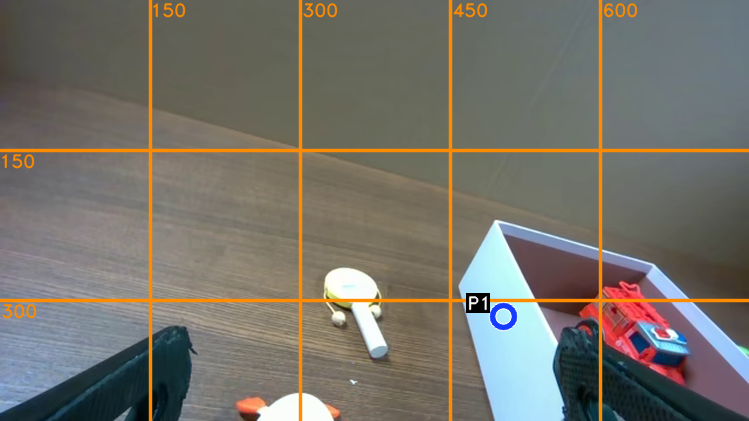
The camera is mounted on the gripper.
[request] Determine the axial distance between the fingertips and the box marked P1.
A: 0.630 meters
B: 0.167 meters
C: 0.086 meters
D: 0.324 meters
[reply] B
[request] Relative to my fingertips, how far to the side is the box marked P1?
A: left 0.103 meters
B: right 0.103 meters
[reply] B
